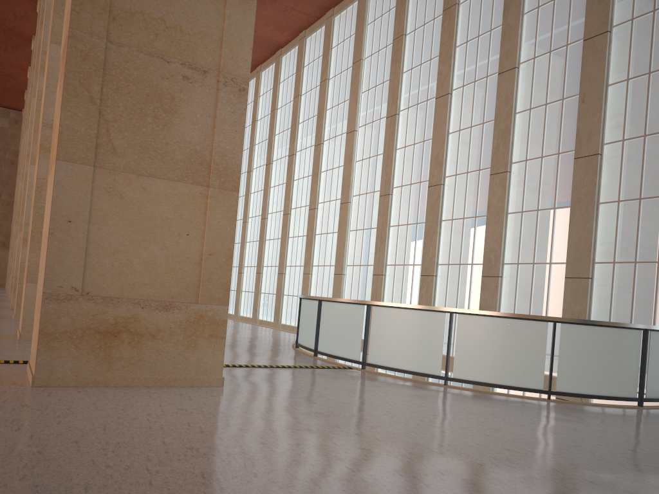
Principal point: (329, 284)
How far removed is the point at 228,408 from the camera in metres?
8.43

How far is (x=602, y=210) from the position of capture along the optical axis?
1589 centimetres

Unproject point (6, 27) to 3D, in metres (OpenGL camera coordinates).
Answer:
(-20.84, 16.57, -36.70)

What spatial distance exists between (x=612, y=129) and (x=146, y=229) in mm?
13084

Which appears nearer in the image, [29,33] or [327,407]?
[327,407]

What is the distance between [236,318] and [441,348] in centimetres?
2741

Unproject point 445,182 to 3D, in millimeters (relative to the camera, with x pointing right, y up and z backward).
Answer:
(4427, 3863, -21703)

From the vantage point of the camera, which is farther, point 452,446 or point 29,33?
point 29,33

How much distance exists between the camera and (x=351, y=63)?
28.7m

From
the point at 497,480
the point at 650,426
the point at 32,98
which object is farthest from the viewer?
the point at 32,98

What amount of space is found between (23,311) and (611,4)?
1800 cm

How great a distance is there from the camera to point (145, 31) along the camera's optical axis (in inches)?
373

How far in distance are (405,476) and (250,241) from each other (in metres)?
33.3

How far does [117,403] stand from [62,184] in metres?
3.53

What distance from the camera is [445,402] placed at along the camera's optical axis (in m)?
10.6

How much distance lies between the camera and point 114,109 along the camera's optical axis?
364 inches

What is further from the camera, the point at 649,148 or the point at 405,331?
the point at 649,148

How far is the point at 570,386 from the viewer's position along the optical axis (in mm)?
11959

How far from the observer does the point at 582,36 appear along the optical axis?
17.0m

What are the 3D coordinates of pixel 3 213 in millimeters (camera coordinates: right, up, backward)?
(-31592, 6893, -55195)

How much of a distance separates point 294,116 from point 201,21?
957 inches

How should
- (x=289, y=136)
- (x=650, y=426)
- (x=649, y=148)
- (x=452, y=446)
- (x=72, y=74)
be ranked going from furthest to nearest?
(x=289, y=136) > (x=649, y=148) > (x=650, y=426) > (x=72, y=74) > (x=452, y=446)

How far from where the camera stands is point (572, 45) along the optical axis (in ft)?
56.6
